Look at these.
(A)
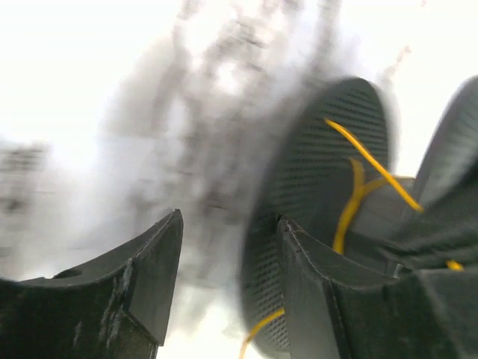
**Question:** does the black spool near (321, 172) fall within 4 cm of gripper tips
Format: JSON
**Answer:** {"answer": false}

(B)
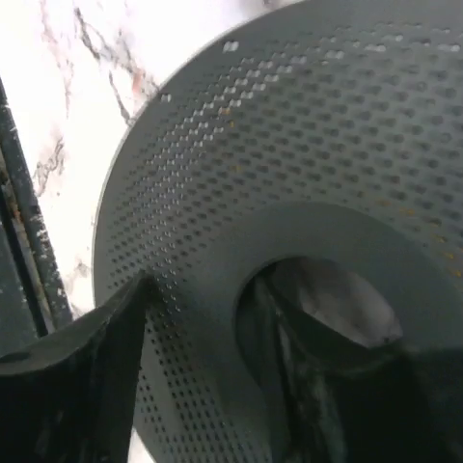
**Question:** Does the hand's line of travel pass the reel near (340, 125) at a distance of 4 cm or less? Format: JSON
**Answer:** {"answer": false}

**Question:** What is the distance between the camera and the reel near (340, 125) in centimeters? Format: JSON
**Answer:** {"answer_cm": 12.7}

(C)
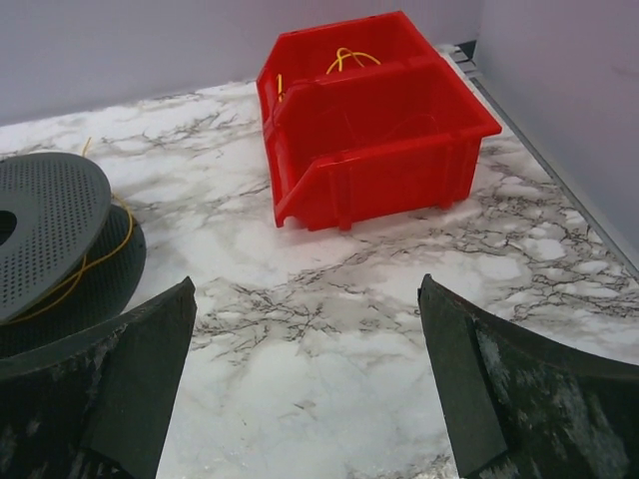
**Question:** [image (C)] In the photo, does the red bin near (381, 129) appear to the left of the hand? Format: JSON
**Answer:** {"answer": false}

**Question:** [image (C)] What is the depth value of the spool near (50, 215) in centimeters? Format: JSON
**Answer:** {"answer_cm": 30.1}

